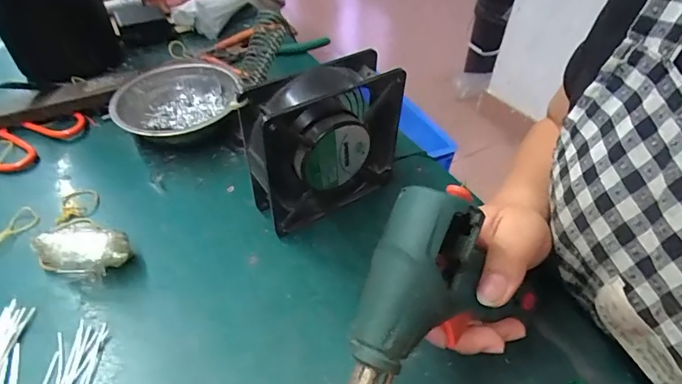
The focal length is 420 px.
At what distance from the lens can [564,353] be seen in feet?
0.913

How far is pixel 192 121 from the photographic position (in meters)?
0.445

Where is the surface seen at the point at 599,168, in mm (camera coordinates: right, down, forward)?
(142, -13, 233)

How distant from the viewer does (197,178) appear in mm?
393

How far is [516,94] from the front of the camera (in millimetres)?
1600

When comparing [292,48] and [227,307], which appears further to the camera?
[292,48]

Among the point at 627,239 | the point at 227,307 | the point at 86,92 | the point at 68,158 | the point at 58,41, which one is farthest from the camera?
the point at 58,41

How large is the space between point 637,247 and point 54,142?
50.1cm

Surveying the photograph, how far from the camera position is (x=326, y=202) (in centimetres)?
36.5

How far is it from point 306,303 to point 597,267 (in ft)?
0.602

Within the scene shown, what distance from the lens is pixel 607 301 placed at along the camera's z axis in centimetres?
23.2

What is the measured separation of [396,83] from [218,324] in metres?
0.212

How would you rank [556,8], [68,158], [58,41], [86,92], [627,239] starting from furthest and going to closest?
[556,8]
[58,41]
[86,92]
[68,158]
[627,239]

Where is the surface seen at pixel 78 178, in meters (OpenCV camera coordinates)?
(-0.246, -0.013, 0.390)

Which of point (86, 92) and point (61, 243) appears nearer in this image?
point (61, 243)

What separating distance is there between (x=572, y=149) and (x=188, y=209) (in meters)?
0.300

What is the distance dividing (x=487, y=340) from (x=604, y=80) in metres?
0.164

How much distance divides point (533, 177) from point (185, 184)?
30.2cm

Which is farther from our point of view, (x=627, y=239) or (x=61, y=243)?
(x=61, y=243)

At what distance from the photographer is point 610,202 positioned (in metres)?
0.226

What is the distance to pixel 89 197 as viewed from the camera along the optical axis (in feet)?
1.226

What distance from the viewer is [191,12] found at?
0.597m

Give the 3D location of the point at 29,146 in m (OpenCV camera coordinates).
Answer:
(-0.316, -0.046, 0.423)
